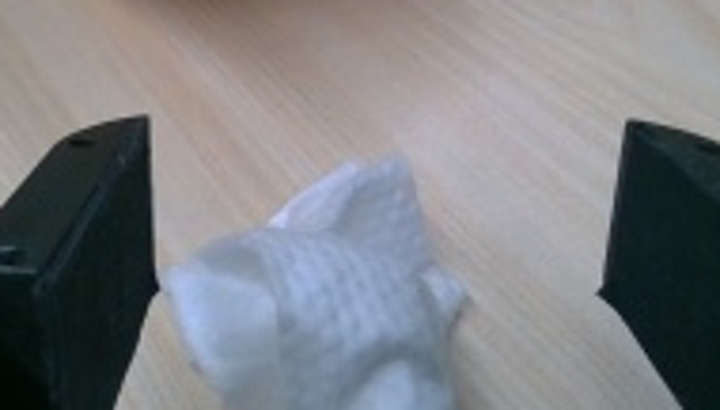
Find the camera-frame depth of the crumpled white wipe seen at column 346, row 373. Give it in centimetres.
13.8 centimetres
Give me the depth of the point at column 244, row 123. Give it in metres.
0.198 metres
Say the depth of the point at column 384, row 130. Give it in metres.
0.196 metres
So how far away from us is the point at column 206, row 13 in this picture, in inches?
8.6 inches
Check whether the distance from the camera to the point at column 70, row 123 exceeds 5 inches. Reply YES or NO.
YES
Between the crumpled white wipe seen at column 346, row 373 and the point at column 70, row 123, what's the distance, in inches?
4.1 inches
